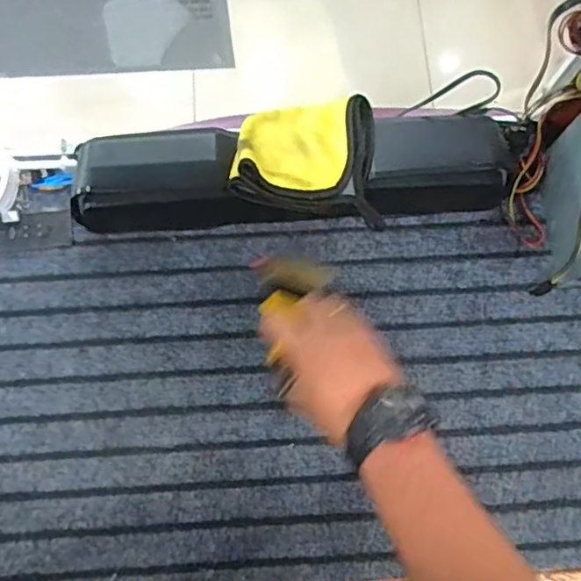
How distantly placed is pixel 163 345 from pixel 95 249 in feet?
0.417

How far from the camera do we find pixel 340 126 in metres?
0.563

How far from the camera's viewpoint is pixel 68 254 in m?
0.622

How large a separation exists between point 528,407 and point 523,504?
0.091 meters

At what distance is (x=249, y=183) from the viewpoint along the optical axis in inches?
21.05

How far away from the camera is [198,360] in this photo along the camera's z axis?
23.39 inches

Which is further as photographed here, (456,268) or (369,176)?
(456,268)

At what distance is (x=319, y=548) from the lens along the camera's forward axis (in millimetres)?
554

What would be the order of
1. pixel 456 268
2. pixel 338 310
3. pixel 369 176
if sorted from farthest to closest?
pixel 456 268, pixel 369 176, pixel 338 310

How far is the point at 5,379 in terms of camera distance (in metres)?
0.588

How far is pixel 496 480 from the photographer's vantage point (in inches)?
22.49

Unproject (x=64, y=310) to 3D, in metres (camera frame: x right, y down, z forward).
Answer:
(-0.230, 0.020, 0.605)

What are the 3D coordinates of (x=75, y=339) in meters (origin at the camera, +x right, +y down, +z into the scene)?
(-0.215, 0.049, 0.596)

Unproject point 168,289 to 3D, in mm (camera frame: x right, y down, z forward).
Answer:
(-124, -1, 607)

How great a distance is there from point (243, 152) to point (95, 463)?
12.87 inches

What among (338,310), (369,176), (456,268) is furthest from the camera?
(456,268)

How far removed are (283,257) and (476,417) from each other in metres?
0.251

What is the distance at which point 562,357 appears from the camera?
599 mm

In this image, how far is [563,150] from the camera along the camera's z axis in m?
0.580

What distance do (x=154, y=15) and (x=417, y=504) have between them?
397 millimetres

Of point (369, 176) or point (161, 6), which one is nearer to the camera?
point (161, 6)

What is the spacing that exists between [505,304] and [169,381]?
0.348 m

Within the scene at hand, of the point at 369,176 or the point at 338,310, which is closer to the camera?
the point at 338,310
